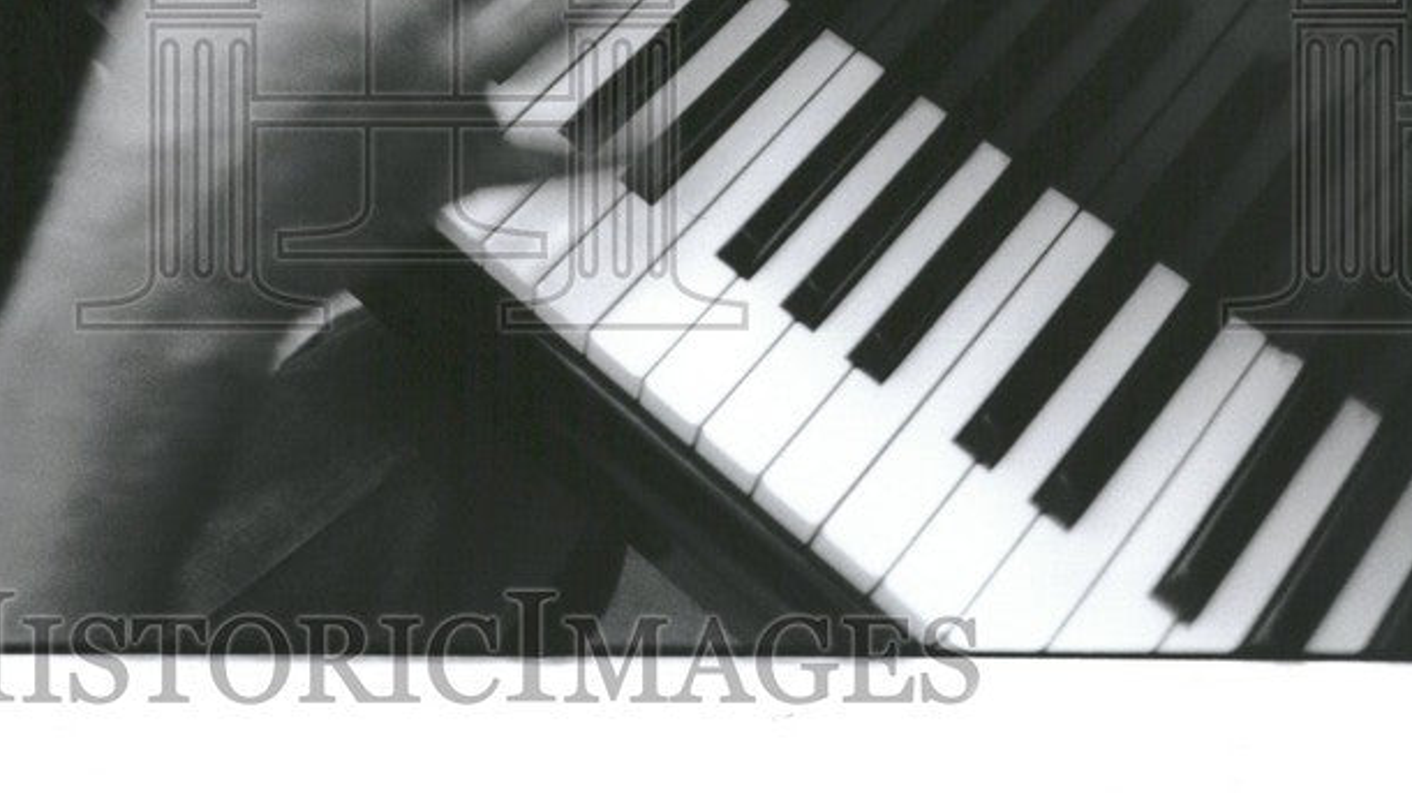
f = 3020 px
Operator: Measure the white piano key located at <900, 394> for me, longest side. [inches] Just the number.
Robot: 5.8
Operator: Planning a pinch grasp: is the white piano key located at <900, 394> narrower than the 0.5 inches finger gap?
Robot: no
